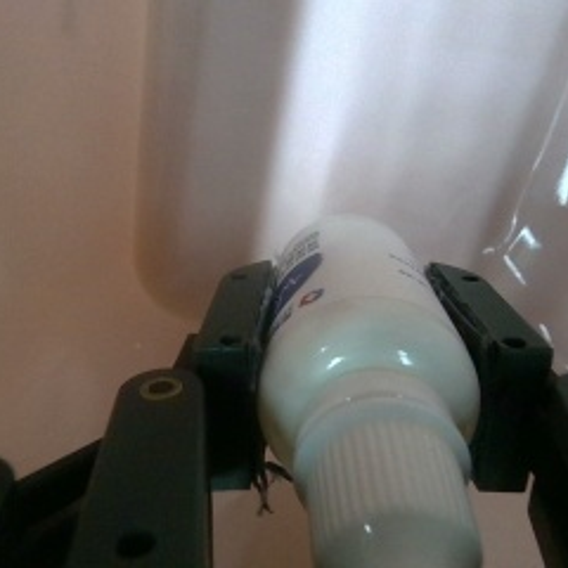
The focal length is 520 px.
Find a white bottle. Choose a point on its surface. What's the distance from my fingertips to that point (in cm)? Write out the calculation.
Where the fingertips would meet: pixel (338, 313), depth ≈ 11.2 cm
White bottle: pixel (370, 391), depth ≈ 6.6 cm
Ahead = object depth - fingertip depth = 6.6 - 11.2 = -4.6 cm
Right of the fingertips ≈ 0.1 cm
Down from the fingertips ≈ 0.7 cm
Straight-line distance = √(ahead² + right² + down²) = √((-4.6)² + 0.1² + 0.7²) = 4.7 cm
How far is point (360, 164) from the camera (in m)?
0.13
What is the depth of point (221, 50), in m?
0.12
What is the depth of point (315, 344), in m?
0.07
